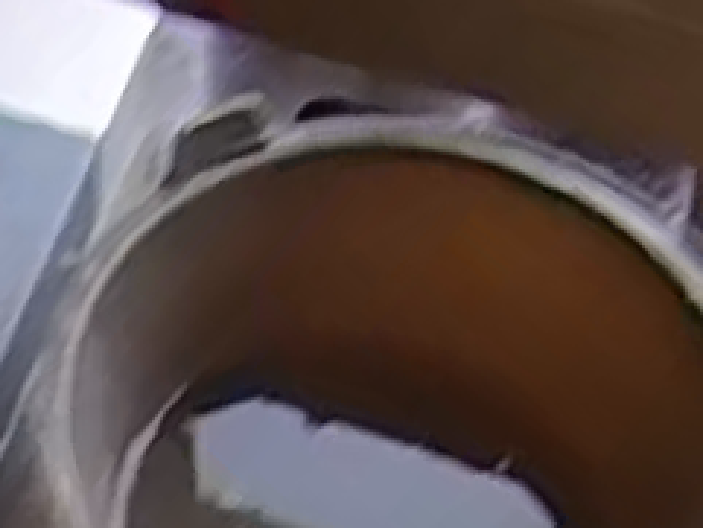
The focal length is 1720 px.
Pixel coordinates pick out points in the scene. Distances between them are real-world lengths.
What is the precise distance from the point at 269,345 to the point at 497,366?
12.3 centimetres

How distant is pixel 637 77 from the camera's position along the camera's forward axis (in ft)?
3.96

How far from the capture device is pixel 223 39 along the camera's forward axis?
904 millimetres

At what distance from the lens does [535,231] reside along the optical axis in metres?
0.70

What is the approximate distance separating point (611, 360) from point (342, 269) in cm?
13.8

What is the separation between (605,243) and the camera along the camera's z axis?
0.69 meters

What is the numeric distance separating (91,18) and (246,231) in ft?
0.39

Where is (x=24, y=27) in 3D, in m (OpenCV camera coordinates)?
(-0.146, -0.106, 0.764)

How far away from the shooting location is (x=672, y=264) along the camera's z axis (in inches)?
26.75

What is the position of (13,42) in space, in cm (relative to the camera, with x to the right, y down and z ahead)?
(-15.0, -9.9, 75.8)

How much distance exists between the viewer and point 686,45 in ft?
3.86

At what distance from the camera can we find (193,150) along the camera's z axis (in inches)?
26.36

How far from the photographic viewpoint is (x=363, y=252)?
766 millimetres

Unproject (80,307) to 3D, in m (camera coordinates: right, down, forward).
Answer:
(-0.101, 0.016, 0.639)

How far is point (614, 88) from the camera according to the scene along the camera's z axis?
1218 millimetres
